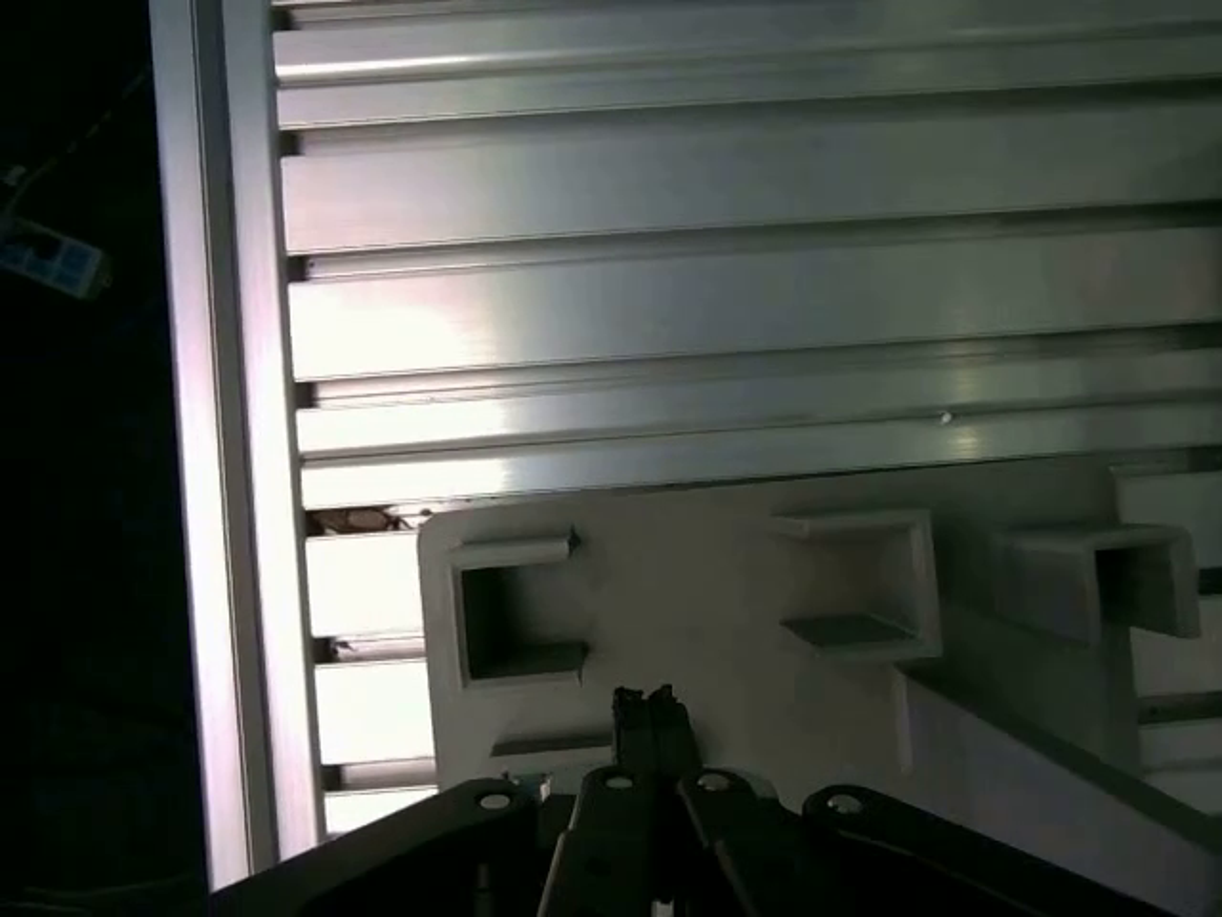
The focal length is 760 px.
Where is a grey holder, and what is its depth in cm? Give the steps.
Pixel: (1066, 581)
Opposite edges: (1095, 528), (1098, 643)
Apparent size = sqrt((1098 - 1095)**2 + (643 - 528)**2) = 115 px
Actual size ~ 3.0 cm
Depth = focal length * actual size / apparent size = 760 * 3.0 / 115 = 19.8 cm
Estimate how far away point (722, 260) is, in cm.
23.8
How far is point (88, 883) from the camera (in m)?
1.059
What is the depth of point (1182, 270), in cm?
24.0
